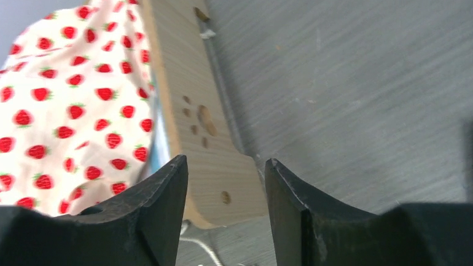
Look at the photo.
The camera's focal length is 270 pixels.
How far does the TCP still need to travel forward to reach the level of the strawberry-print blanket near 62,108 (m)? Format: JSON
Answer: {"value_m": 0.123}
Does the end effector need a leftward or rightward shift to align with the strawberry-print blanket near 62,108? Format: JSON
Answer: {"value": "left"}
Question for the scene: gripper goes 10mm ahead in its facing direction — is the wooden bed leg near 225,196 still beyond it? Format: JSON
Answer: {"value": true}
